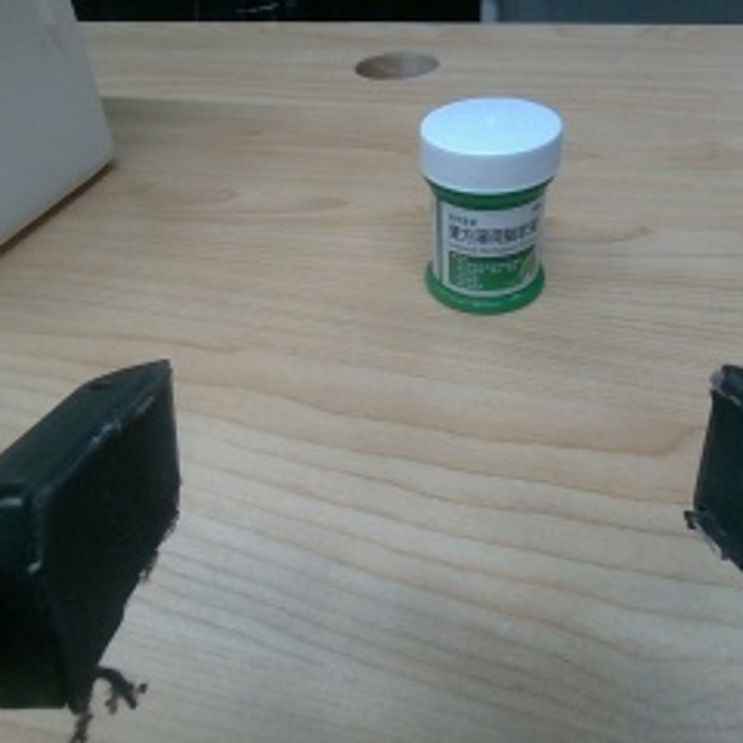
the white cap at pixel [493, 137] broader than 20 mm Yes.
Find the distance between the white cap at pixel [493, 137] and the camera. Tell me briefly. The white cap at pixel [493, 137] has a depth from the camera of 7.3 in.
